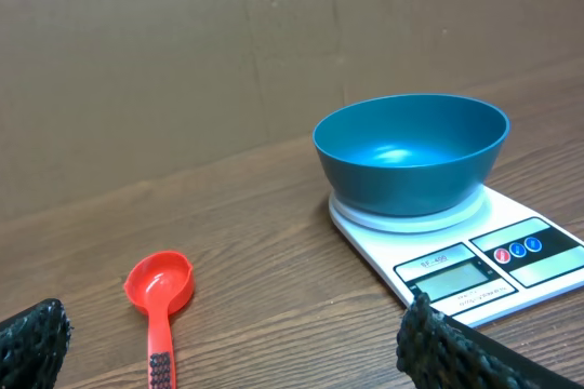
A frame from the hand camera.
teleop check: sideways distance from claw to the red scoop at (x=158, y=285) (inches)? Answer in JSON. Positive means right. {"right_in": -3.2}
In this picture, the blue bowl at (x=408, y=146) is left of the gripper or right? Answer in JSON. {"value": "right"}
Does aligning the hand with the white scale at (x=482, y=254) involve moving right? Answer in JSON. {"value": true}
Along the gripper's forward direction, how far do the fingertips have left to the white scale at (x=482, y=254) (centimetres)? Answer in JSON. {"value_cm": 16.3}
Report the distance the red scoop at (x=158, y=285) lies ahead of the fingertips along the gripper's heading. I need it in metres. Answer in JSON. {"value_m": 0.202}
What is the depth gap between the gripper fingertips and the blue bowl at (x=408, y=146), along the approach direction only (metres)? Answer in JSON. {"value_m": 0.311}
